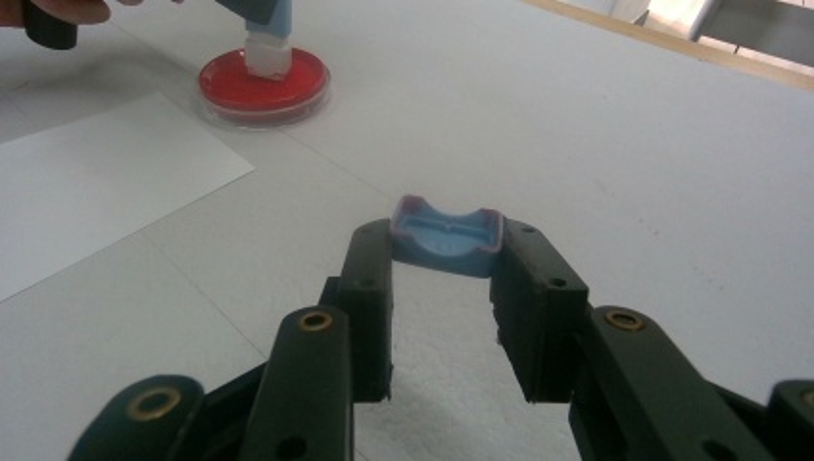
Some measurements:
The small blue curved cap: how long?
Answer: Around 2.2cm
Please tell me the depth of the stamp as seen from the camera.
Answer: Around 23.3cm
